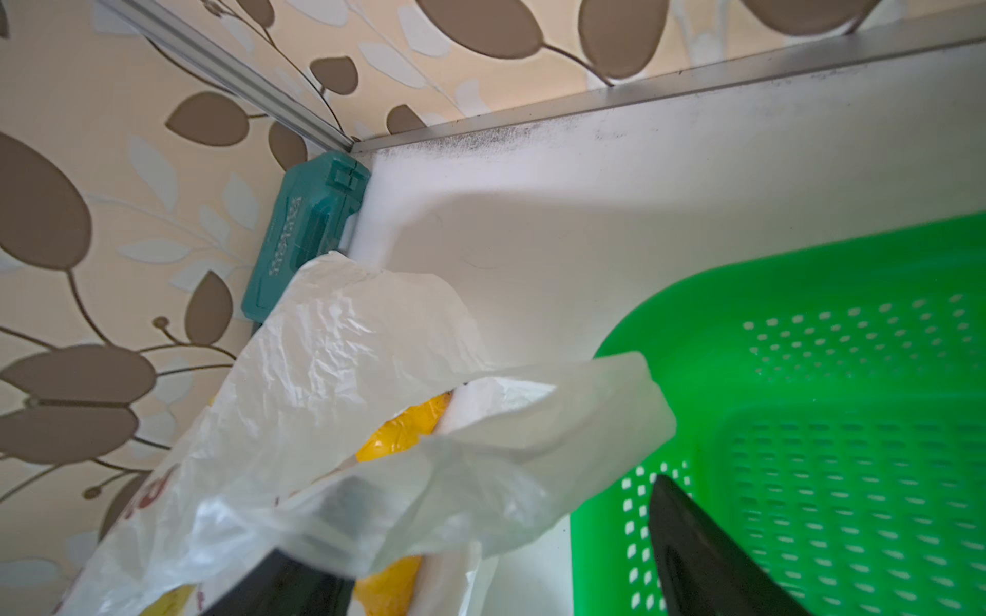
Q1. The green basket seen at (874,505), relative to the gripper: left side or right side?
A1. right

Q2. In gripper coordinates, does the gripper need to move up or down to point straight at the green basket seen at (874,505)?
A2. down

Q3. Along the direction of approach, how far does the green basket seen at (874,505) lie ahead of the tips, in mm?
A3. 36

